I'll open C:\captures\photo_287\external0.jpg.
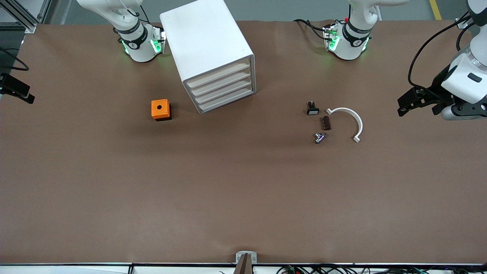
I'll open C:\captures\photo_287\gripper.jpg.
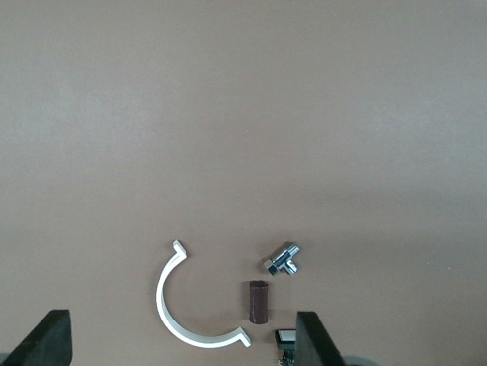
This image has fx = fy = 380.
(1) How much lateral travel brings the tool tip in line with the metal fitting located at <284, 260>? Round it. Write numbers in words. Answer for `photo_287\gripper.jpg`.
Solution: right by thirteen centimetres
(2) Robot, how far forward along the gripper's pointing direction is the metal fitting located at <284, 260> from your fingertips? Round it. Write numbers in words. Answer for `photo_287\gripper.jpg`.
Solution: forty-two centimetres
